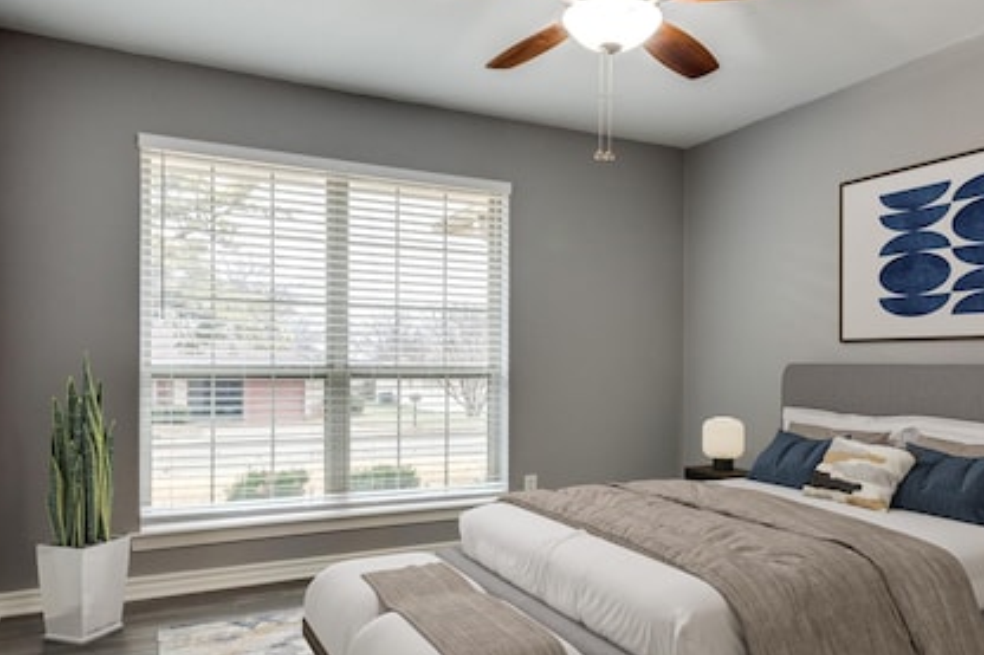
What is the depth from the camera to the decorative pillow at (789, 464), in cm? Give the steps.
Edges: (747, 478), (830, 441)
Real span parallel to the image plane ≈ 43.2 cm
Span in the image = √((830 - 747)² + (478 - 441)²) = 91 px
Focal length ≈ 760 px
Depth = focal length × real span / span in the image = 760 × 43.2 / 91 = 360.8 cm
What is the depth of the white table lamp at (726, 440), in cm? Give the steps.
Edges: (723, 415), (723, 471)
Real span parallel to the image plane ≈ 32.2 cm
Span in the image = 471 - 415 = 56 px
Depth = focal length × real span / span in the image = 760 × 32.2 / 56 = 437.0 cm
